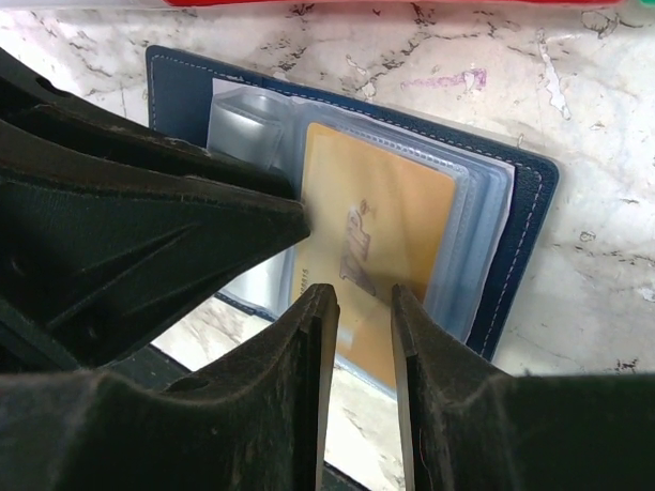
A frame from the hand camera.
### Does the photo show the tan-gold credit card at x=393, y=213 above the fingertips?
yes

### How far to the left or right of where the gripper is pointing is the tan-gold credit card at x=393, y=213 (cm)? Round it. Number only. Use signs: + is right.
+1

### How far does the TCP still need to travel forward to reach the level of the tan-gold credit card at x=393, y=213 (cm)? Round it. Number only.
2

